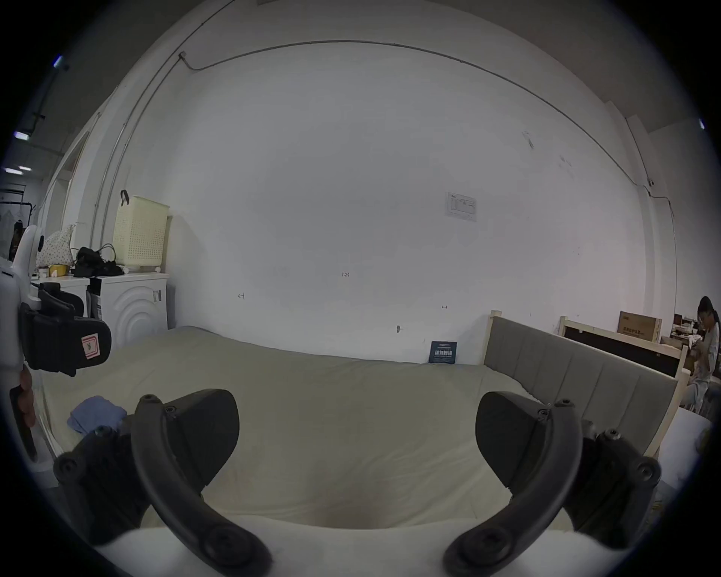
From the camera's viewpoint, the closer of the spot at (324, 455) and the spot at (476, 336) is the spot at (324, 455).
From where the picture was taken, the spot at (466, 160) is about 1167 mm away.
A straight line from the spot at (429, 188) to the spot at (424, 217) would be 203 mm long.
